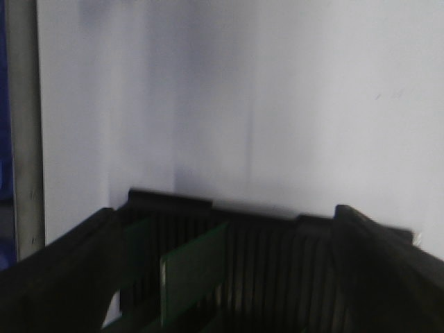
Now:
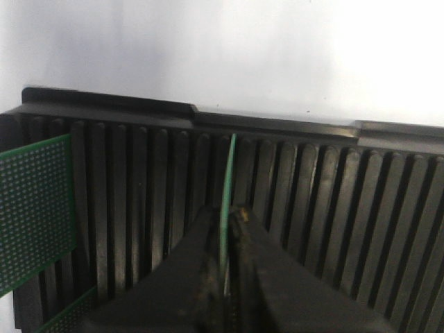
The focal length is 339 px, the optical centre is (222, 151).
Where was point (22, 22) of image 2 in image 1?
[128, 157]
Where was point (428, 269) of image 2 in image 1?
[333, 305]
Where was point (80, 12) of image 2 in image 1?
[155, 153]
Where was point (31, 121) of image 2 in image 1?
[131, 213]
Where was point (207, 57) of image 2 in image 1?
[217, 177]
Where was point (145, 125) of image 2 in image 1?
[182, 217]
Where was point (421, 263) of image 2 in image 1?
[329, 301]
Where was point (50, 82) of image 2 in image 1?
[140, 187]
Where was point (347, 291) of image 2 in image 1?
[289, 313]
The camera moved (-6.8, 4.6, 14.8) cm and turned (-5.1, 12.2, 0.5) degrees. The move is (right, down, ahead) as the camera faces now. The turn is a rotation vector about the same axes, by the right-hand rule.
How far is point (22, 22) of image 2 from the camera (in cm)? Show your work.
In image 1: (128, 157)
Lens distortion: small
With the camera's turn undone = (128, 157) rotated by (5.1, -12.2, -0.5) degrees = (44, 127)
Shift in y = 127 − 22 = 105 px
Pixels from centre = 127 − 151 = -24 px
Depth = (focal length × move down − pixels from centre × move ahead) ÷ shift = (339 × 4.6 − (-24) × 14.8) ÷ 105 = (1559.4 − (-355.2)) ÷ 105 = 1914.6 ÷ 105 = 18.2 cm
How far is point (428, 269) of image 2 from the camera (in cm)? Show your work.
In image 1: (333, 305)
Lens distortion: small
With the camera's turn undone = (333, 305) rotated by (5.1, -12.2, -0.5) degrees = (256, 263)
Shift in x = 256 − 428 = -172 px
Pixels from centre = 256 − 222 = 34 px
Depth = (focal length × move right − pixels from centre × move ahead) ÷ shift = (339 × (-6.8) − 34 × 14.8) ÷ (-172) = (-2305.2 − 503.2) ÷ (-172) = -2808.4 ÷ (-172) = 16.3 cm
